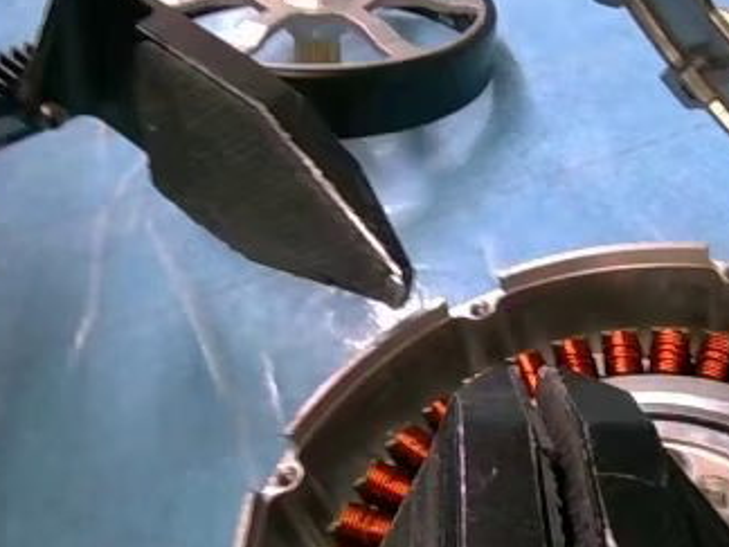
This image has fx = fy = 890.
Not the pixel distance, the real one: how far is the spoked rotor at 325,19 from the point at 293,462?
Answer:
5.0 inches
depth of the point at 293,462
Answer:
4.8 inches
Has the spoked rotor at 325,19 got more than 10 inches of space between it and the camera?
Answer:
no
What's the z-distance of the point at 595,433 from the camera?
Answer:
3.1 inches
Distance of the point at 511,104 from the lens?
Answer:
8.4 inches
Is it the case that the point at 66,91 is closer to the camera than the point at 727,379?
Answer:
no
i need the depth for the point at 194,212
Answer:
5.4 inches
